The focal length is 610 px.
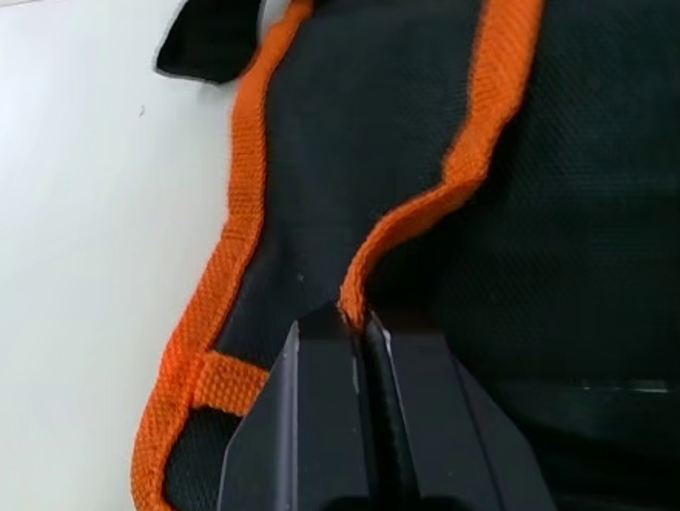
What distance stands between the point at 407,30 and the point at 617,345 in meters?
0.080

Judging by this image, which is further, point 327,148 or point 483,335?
point 327,148

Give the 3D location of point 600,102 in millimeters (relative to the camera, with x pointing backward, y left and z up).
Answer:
(-107, -45, 26)

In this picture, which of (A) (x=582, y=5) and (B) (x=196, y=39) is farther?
(B) (x=196, y=39)

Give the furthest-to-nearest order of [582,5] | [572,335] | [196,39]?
[196,39] → [582,5] → [572,335]

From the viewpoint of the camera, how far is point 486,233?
10.6cm

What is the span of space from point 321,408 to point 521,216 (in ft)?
0.184

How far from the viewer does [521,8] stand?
0.121 m

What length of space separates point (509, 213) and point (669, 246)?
2.4cm

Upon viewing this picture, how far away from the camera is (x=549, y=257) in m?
0.101

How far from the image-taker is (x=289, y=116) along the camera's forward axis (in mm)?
141

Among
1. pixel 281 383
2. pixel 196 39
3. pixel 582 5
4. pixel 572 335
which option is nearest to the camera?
pixel 281 383

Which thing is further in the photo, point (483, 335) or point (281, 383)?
point (483, 335)

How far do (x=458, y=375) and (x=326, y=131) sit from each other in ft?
0.243

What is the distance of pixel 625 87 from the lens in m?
0.107

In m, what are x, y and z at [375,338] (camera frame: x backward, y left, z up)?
(-0.084, -0.005, -0.012)

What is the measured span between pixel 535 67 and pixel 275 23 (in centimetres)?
8.2

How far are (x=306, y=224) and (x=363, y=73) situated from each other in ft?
0.123

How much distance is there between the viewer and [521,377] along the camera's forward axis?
95 millimetres

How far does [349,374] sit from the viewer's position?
7.1 centimetres

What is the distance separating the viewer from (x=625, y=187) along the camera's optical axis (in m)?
0.100

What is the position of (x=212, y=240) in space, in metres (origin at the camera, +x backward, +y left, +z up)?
(-0.140, 0.030, 0.004)

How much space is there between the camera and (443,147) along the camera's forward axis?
11.6cm
